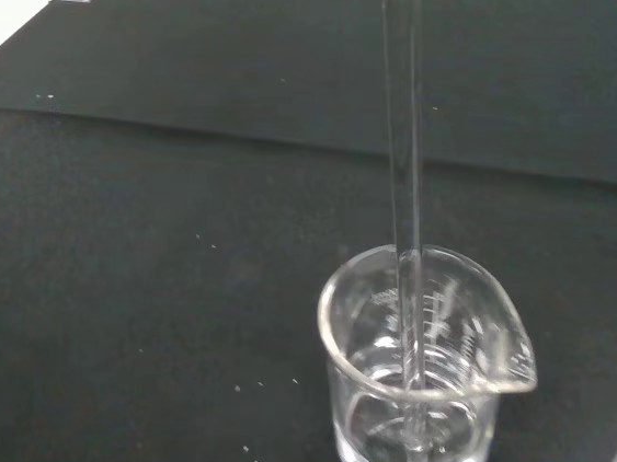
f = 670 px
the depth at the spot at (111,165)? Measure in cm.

46.0

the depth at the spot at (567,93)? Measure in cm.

48.3

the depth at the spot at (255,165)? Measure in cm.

45.0

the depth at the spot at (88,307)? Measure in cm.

37.3

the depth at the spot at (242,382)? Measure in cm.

33.3

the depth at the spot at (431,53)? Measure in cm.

53.3

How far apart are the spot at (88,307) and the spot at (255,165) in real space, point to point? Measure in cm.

14.5

